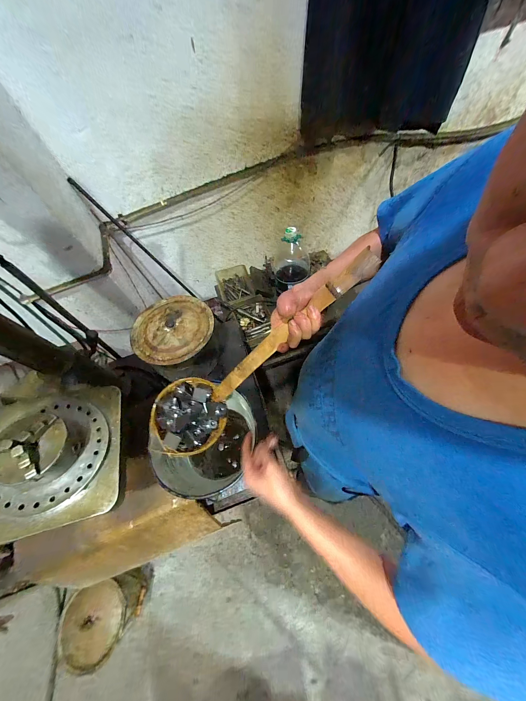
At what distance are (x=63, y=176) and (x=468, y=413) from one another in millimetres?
1276

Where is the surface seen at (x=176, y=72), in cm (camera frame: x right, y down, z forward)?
(-27.9, -89.4, 74.7)

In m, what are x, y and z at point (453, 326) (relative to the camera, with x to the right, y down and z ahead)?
(0.148, -0.019, 0.181)

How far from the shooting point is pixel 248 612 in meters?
1.021

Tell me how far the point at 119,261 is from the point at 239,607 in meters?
1.642

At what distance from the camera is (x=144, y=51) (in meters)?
0.680

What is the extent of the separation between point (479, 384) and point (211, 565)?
56.63 inches

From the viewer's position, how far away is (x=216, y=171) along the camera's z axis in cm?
101.9

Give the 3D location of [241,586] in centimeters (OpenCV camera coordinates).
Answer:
(-9.9, 107.8, 106.2)

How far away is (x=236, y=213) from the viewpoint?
120.6cm

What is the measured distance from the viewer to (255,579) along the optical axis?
1064mm

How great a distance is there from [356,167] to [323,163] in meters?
0.202

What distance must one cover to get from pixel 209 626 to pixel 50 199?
1.762 m

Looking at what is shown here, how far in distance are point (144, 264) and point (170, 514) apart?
3.718 ft

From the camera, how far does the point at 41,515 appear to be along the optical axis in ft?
1.370

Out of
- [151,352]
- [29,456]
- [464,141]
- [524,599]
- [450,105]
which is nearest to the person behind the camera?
[524,599]

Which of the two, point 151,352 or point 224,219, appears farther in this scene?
point 224,219

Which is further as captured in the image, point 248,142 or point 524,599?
point 248,142

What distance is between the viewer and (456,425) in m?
0.176

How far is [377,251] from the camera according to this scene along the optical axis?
0.393 meters

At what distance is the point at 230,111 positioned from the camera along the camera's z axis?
860mm

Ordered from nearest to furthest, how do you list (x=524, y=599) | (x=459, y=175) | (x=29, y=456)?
(x=524, y=599) → (x=459, y=175) → (x=29, y=456)
